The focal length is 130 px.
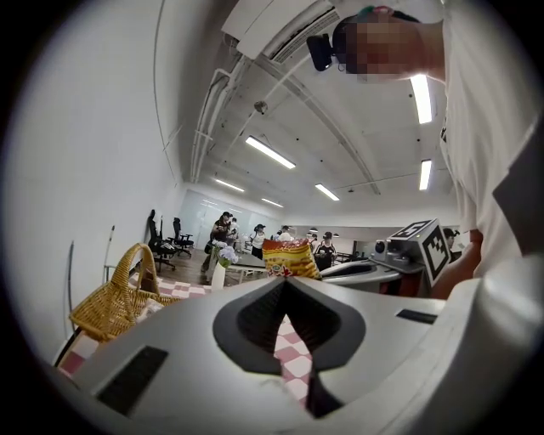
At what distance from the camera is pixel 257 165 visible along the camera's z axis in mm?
4308

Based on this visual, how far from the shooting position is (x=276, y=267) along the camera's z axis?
0.437ft

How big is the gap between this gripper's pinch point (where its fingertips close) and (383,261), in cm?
13.9

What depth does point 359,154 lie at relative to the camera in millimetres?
2576

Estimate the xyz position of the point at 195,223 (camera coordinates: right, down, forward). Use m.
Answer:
(-3.247, 0.342, 4.375)

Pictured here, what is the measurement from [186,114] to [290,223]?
5.488 metres

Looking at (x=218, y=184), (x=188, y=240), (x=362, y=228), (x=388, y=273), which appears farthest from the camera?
(x=218, y=184)

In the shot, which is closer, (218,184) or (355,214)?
(355,214)

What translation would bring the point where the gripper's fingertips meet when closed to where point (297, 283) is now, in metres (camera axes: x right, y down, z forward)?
(0.004, 0.001, -0.016)

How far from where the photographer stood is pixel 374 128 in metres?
1.819

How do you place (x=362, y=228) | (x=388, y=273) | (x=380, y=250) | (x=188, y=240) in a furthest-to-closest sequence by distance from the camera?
(x=362, y=228), (x=188, y=240), (x=380, y=250), (x=388, y=273)

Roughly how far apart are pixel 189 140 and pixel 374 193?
5900 millimetres

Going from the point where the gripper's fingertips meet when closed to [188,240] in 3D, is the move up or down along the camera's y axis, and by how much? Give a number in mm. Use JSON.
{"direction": "down", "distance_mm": 745}

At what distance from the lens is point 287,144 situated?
304.6cm

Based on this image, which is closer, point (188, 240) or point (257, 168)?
point (188, 240)

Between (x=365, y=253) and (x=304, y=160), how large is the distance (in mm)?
3998

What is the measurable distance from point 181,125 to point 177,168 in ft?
4.595

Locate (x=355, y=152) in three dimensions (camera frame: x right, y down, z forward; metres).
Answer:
(1.595, -1.326, 2.397)

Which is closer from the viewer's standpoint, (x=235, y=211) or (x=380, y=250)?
(x=380, y=250)

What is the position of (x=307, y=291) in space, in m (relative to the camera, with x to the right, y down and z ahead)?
(0.018, 0.053, 0.079)

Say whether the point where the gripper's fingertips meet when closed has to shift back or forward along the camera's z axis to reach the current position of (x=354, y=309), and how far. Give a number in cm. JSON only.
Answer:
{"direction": "back", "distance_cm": 5.7}

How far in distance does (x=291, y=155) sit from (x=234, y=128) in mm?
1692

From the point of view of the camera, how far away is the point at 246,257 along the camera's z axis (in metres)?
2.071

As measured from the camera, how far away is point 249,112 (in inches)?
87.46

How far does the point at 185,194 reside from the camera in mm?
4201

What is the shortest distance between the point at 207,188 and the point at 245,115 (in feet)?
11.302

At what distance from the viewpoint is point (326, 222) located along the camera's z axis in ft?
16.555
